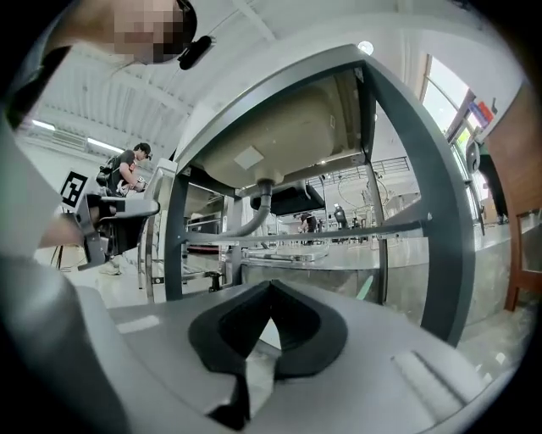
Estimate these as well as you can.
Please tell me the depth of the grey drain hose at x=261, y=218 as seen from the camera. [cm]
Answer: 38.2 centimeters.
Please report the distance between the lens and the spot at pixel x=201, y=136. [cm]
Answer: 33.5 centimeters.
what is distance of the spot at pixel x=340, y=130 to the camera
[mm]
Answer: 322 millimeters.
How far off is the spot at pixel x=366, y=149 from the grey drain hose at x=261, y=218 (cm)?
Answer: 40.5 centimeters.
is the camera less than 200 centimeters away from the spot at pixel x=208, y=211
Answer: Yes.
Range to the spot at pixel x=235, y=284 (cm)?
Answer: 61.8 centimeters.
